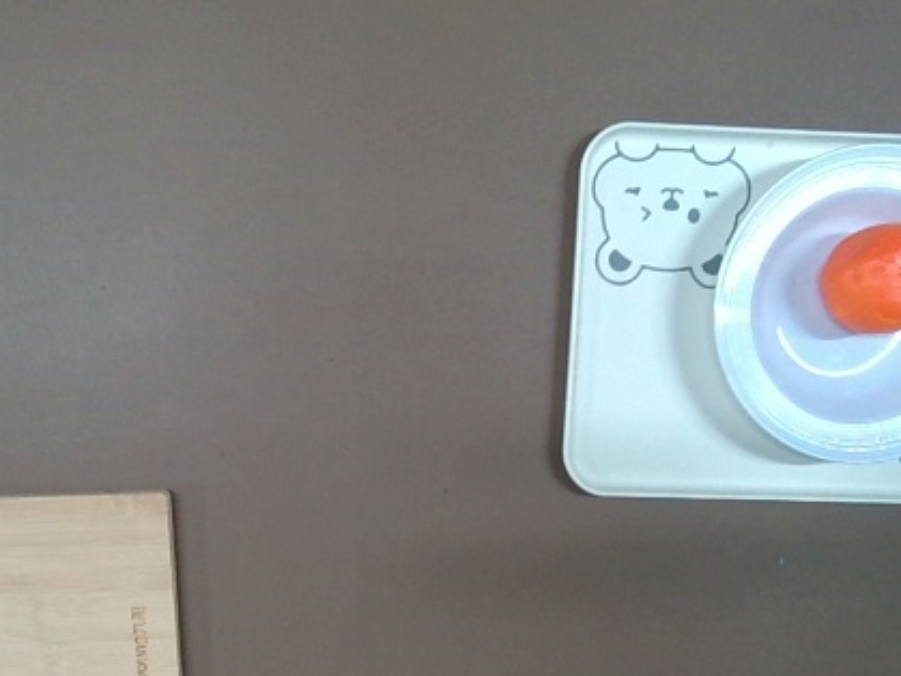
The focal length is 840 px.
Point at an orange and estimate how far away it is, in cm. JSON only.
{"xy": [882, 280], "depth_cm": 55.2}
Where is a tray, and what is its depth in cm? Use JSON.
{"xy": [659, 425], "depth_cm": 61.6}
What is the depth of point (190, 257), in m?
0.60
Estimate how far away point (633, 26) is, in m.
0.58
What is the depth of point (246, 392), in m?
0.61
